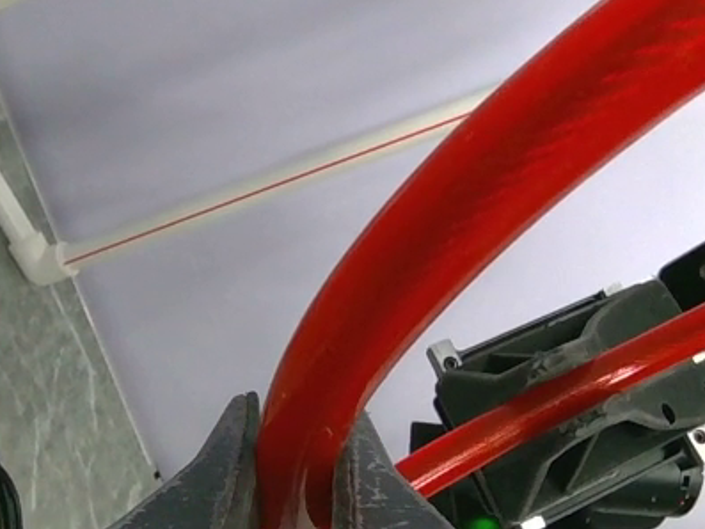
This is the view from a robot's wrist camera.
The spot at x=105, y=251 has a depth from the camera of 28 in.
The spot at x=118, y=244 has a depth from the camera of 27 in.
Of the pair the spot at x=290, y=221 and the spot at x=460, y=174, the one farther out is the spot at x=290, y=221.
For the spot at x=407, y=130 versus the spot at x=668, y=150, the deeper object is the spot at x=668, y=150.
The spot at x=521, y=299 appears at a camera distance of 31 in.
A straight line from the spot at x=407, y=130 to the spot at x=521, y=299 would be 10 in long.
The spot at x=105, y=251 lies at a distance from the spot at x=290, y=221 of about 8 in.
